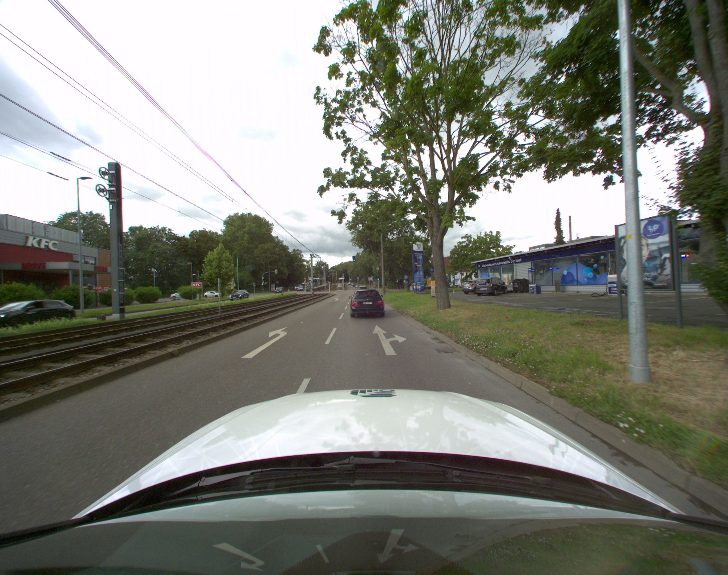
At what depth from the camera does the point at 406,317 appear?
1326 centimetres

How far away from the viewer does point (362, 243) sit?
42345 millimetres

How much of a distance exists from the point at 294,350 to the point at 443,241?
350 inches

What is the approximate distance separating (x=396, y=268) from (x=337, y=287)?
32.5 metres

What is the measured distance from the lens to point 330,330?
10.0 meters

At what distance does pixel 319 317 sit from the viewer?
14.2 meters

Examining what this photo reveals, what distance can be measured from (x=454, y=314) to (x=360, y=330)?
13.5 feet

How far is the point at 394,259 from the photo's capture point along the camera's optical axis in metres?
47.6

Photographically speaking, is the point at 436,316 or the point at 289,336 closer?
the point at 289,336

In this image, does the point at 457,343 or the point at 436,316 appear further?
the point at 436,316

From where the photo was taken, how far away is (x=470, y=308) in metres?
11.9

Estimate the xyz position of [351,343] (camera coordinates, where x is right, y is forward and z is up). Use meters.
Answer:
(-0.49, 7.60, -1.58)

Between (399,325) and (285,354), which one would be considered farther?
(399,325)

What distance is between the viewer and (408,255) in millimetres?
45157

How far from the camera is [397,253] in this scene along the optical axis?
1607 inches

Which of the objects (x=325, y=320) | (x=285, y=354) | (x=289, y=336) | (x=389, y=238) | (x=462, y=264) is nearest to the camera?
(x=285, y=354)

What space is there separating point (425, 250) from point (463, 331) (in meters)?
37.3

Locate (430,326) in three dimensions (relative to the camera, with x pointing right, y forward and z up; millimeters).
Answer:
(2091, 9345, -1367)

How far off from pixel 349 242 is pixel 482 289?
22044 millimetres

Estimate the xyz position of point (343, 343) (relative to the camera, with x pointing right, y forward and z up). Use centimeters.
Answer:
(-71, 758, -158)

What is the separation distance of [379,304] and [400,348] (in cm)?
633

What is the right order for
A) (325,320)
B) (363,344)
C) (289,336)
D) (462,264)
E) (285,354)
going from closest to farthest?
(285,354) → (363,344) → (289,336) → (325,320) → (462,264)

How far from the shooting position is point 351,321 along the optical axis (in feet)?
40.6
